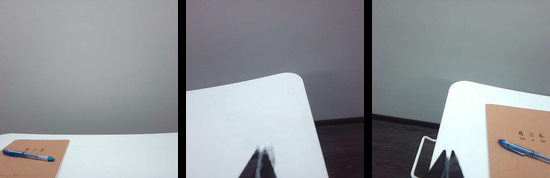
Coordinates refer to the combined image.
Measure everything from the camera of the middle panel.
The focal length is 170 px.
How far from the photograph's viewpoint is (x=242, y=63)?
827 mm

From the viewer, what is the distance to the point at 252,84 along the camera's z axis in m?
0.47

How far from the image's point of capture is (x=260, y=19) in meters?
0.69

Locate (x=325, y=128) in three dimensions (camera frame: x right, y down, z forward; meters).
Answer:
(0.370, 0.284, 1.229)

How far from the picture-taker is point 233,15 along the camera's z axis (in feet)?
2.23

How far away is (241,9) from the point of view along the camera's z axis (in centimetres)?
66.8

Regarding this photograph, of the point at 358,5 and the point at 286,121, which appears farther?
the point at 358,5

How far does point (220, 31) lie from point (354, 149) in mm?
1044

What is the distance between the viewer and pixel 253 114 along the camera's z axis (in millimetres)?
385

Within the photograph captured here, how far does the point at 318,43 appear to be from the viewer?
77.0cm

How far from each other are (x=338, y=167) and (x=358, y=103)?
407 millimetres

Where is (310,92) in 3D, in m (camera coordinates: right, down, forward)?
(0.205, 0.022, 0.964)

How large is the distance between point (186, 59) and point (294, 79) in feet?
1.96

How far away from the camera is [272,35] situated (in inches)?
29.11

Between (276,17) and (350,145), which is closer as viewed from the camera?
(276,17)

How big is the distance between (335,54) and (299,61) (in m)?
0.17
